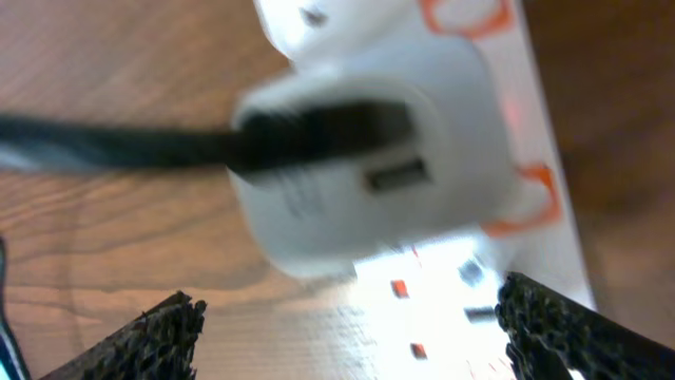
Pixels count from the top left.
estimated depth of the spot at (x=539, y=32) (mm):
104
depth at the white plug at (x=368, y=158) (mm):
70
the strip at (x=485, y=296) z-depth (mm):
101
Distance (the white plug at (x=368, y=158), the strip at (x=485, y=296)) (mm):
61
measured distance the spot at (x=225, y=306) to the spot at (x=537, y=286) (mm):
145
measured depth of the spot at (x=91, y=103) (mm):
185
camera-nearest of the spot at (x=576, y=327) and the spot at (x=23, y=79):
spot at (x=576, y=327)
